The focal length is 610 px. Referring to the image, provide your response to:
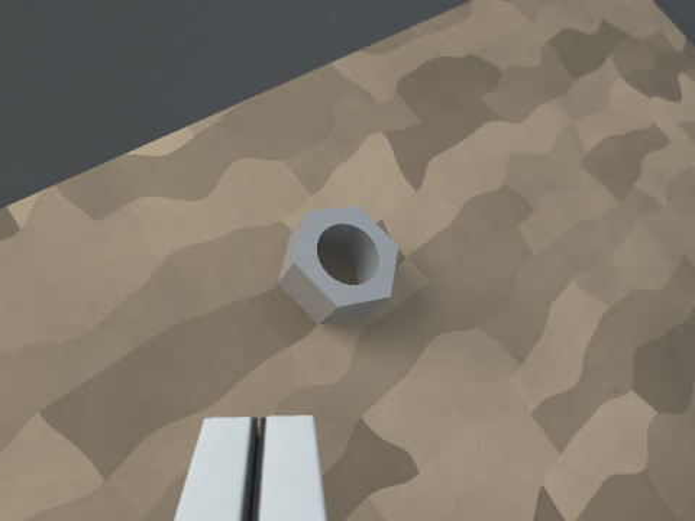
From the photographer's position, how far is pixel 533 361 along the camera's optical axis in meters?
0.223

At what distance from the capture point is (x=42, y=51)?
0.197 meters

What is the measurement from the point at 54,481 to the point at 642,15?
368 millimetres

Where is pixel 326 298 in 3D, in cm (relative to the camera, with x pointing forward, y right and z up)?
(18.2, -0.6, -1.1)

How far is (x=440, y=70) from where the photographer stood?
0.267 metres

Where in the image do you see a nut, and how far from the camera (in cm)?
(355,246), 20.3 cm

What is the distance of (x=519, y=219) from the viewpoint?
0.249 meters

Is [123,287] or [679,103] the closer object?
[123,287]

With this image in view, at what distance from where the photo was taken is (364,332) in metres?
0.200

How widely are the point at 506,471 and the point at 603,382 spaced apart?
0.190 ft

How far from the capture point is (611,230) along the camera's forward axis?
10.53 inches

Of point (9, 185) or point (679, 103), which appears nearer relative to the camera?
point (9, 185)

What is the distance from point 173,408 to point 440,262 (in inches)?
4.24

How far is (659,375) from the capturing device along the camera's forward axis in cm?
24.4

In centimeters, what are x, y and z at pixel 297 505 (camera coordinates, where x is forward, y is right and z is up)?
(9.6, -0.8, -3.8)

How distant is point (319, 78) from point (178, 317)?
0.113 metres

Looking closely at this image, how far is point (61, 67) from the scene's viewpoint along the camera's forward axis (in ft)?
0.647
